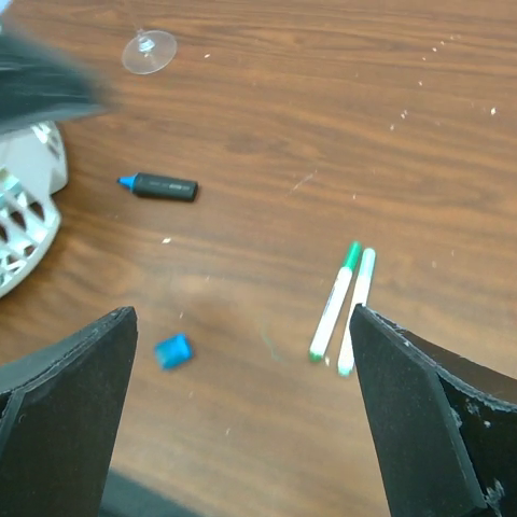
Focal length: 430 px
**Suppose the image is cut down the middle and the two halves trade places. Would the cap at [173, 350] then sit in the right-hand half?**
yes

**To hide the cap at [173, 350], which half of the photo should you cover, the right or left?**
left

